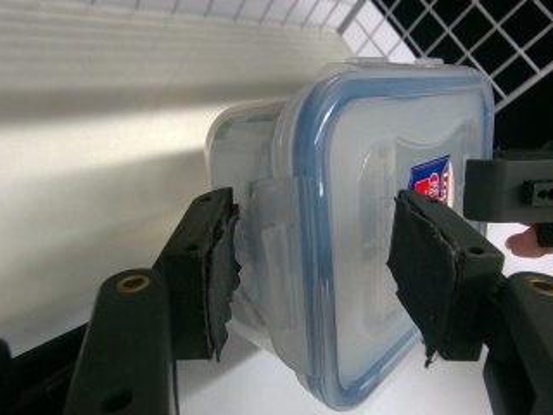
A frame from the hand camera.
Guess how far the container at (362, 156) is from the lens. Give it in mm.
The depth is 98 mm.
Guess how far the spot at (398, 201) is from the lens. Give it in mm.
The depth is 100 mm.
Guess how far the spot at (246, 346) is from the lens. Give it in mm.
The depth is 171 mm.
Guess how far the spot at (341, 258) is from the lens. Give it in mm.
The depth is 95 mm.
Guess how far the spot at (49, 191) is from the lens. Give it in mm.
The depth is 146 mm.
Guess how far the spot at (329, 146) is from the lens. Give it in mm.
The depth is 89 mm.
